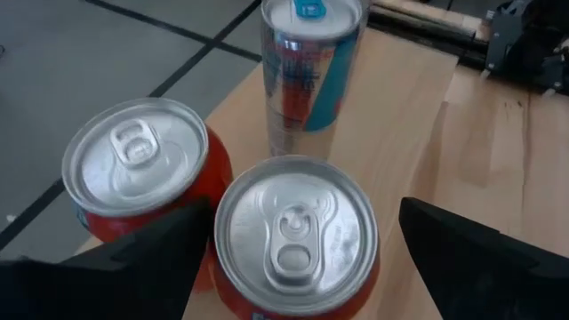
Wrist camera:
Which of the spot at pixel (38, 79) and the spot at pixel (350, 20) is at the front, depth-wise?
spot at pixel (350, 20)
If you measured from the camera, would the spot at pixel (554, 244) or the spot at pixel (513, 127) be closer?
spot at pixel (554, 244)
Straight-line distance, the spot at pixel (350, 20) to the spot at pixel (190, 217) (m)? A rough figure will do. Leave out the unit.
0.12
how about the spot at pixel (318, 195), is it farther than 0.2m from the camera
no
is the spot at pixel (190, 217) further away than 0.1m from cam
no
